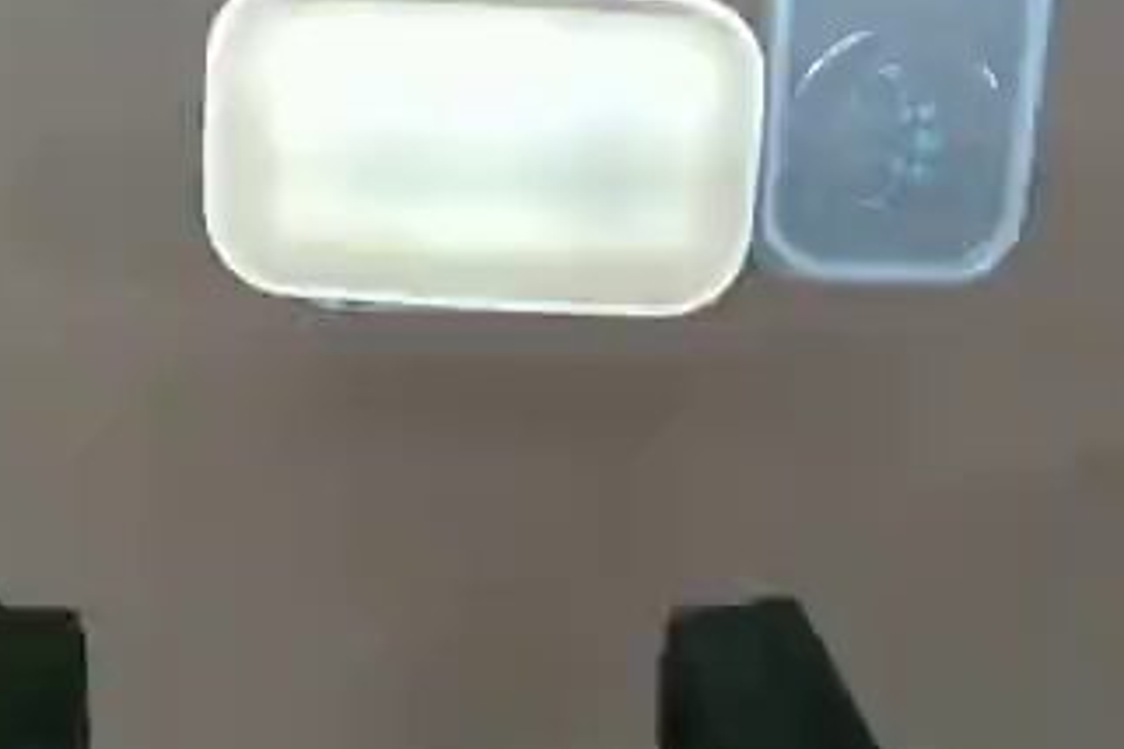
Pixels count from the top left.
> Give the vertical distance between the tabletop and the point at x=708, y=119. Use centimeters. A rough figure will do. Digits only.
6
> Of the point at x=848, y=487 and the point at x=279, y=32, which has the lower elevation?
point at x=848, y=487
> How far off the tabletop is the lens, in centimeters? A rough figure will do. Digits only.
57
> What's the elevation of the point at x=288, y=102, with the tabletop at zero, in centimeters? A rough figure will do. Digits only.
4
